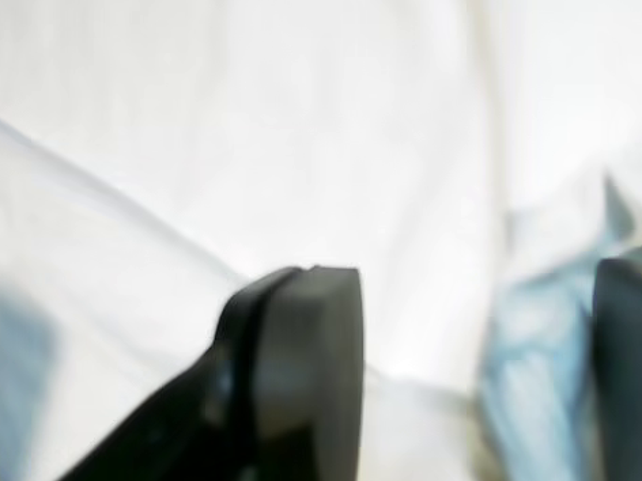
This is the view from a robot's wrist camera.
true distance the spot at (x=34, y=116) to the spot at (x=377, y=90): 16.4 centimeters
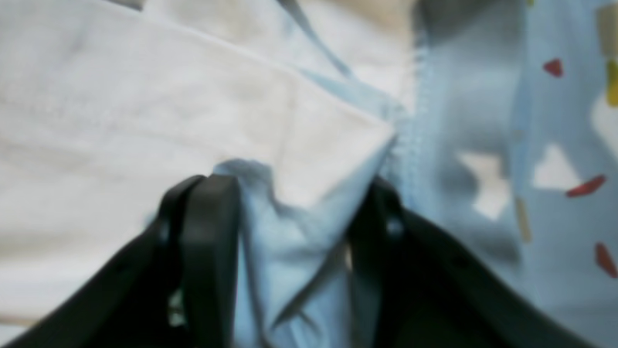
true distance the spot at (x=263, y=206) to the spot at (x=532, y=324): 6.4 centimeters
